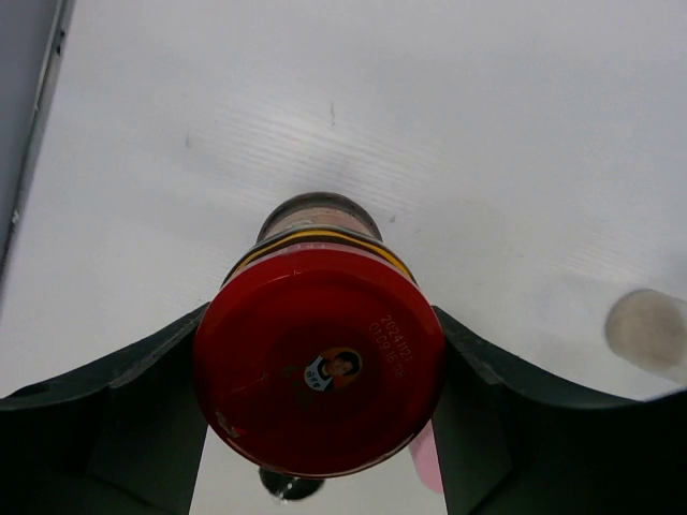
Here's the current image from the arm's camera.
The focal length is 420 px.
distance camera to the spot at pixel [81, 119]: 29cm.
the spot at pixel [90, 109] depth: 29cm.
the spot at pixel [276, 340] z distance from camera: 10cm.
lens-to-spot at pixel [429, 497] distance: 37cm.
